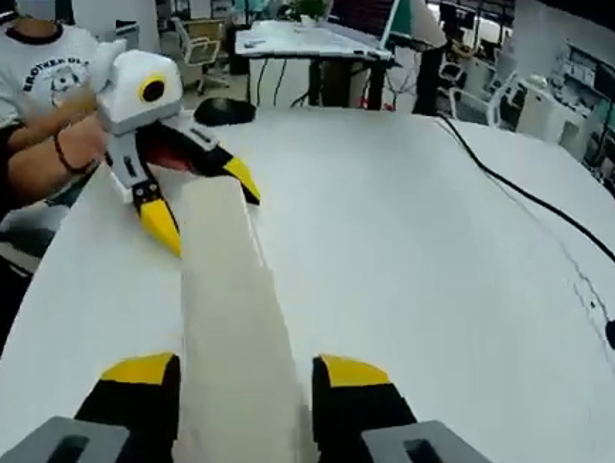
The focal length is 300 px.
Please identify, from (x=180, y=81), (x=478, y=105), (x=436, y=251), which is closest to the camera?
(x=180, y=81)

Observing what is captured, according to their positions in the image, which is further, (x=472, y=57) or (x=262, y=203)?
(x=472, y=57)

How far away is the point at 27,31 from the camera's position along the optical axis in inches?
10.63

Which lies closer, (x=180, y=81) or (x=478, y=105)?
(x=180, y=81)

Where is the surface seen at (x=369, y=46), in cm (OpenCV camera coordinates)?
(12.6, -32.5, 45.2)

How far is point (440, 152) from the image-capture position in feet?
1.402

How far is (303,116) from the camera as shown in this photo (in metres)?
0.466

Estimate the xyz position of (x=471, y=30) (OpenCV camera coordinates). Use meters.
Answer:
(2.769, -3.011, 3.354)

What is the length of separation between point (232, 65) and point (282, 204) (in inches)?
153.01

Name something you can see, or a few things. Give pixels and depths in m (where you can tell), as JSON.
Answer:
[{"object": "case", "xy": [231, 323]}, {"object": "seated person", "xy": [38, 47], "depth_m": 0.309}]

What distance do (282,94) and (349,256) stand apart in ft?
6.675

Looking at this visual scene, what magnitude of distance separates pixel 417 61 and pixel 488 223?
5.840 feet

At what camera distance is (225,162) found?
0.892ft

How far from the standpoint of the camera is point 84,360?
146 millimetres

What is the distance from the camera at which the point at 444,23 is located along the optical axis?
10.917 ft

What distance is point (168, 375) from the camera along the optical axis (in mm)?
87

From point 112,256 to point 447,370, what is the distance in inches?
11.02

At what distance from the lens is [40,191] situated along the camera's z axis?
27.0cm
